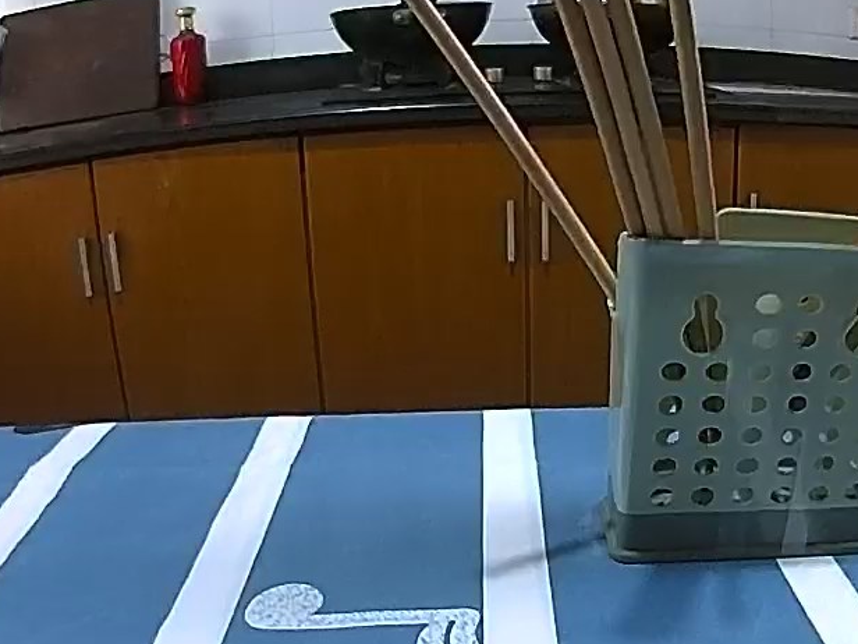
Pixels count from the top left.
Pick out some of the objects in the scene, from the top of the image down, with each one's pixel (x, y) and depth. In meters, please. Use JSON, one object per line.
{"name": "red bottle", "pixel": [188, 48], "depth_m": 1.680}
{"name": "wooden cabinet", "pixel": [418, 240], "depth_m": 1.441}
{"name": "wooden cabinet", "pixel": [206, 265], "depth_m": 1.419}

